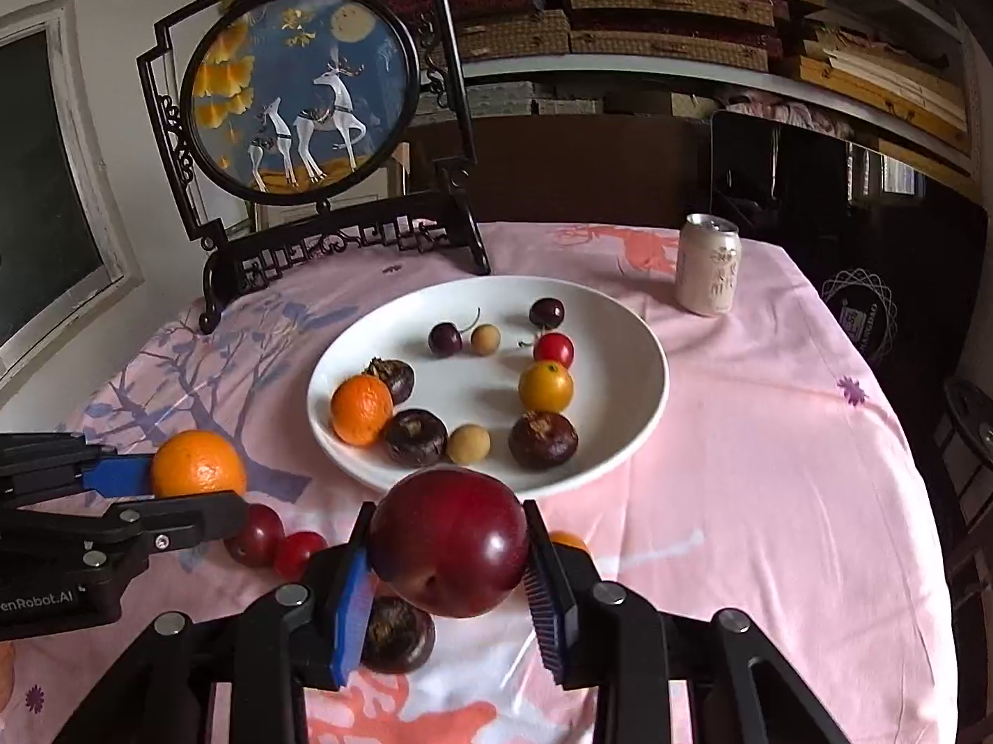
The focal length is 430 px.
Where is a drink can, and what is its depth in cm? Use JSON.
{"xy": [707, 266], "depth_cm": 33.0}
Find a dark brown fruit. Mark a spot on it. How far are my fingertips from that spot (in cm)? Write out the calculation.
Where the fingertips would meet: pixel (456, 523), depth: about 12.9 cm
Dark brown fruit: pixel (541, 438), depth: about 24.3 cm
Forward = object depth - fingertip depth = 24.3 - 12.9 = 11.4 cm
Right of the fingertips: about 5.0 cm
Down from the fingertips: about -1.7 cm
Distance = sqrt(forward^2 + right^2 + down^2) = sqrt(11.4^2 + 5.0^2 + (-1.7)^2) = 12.6 cm
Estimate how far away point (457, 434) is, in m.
0.255
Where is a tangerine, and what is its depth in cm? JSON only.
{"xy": [197, 461], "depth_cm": 14.0}
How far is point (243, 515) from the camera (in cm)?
14.2
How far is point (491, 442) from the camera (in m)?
0.277
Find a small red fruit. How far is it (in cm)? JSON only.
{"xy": [293, 552], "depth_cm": 21.0}
